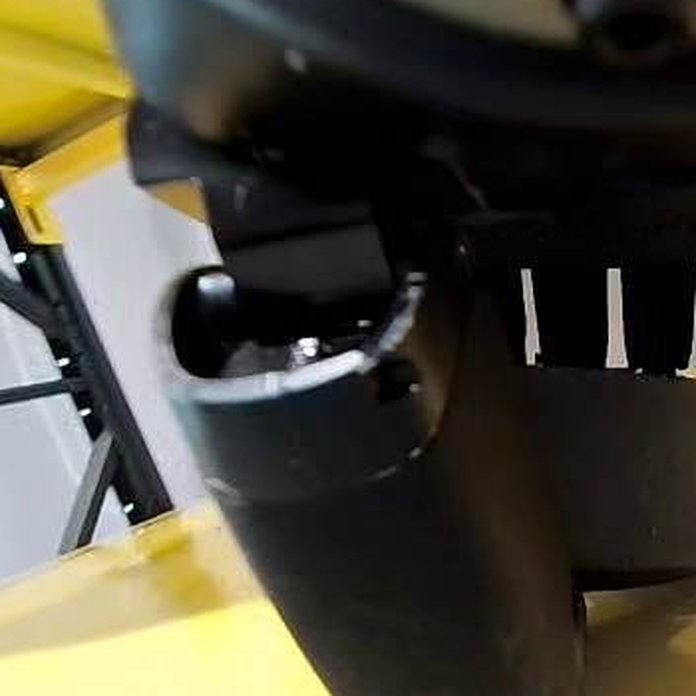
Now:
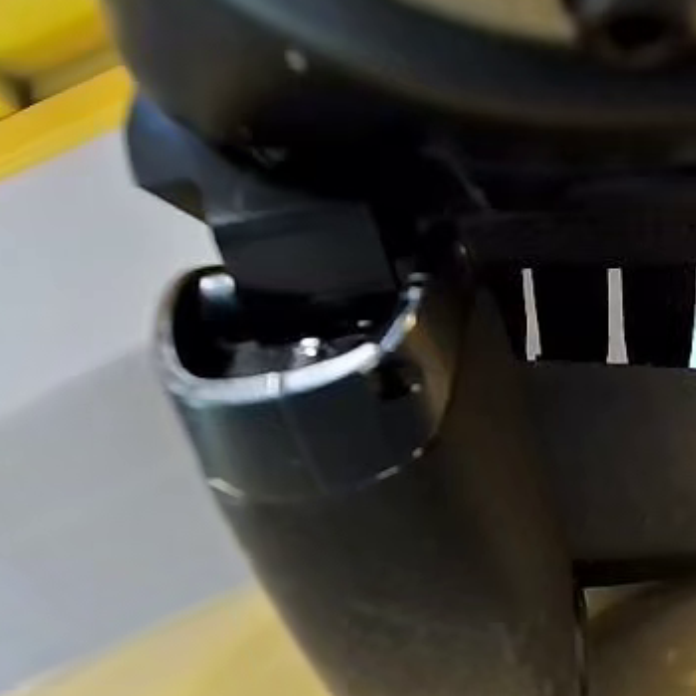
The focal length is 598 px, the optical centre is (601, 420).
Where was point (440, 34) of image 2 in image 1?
on the gripper
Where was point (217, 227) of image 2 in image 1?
on the gripper
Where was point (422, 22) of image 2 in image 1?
on the gripper
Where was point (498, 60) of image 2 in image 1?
on the gripper
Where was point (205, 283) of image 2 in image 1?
on the gripper
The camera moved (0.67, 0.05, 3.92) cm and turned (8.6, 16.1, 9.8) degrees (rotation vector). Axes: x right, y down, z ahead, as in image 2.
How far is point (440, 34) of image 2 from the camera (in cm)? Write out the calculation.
Match in image 1: it moves with the camera, so can't triangulate
Estimated depth ~ 4.2 cm
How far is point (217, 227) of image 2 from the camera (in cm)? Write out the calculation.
Match in image 1: it moves with the camera, so can't triangulate
Estimated depth ~ 5.2 cm
